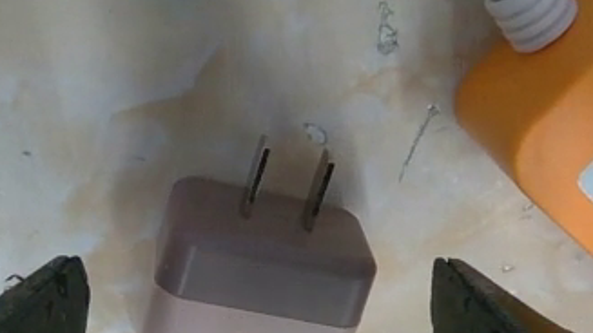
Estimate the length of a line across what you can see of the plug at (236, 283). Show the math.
Physical size ≈ 4.0 cm
Edges: (158, 266), (362, 311)
Apparent size = √((362 − 158)² + (311 − 266)²) = 209 px
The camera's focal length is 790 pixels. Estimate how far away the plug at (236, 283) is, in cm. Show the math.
Distance from the camera = focal length × physical size / apparent size = 790 × 4.0 / 209 = 15.1 cm
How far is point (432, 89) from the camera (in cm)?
16.1
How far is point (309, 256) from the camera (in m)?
0.147
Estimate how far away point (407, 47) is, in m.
0.157
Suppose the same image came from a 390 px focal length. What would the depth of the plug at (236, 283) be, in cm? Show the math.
Distance from the camera = focal length × physical size / apparent size = 390 × 4.0 / 209 = 7.5 cm
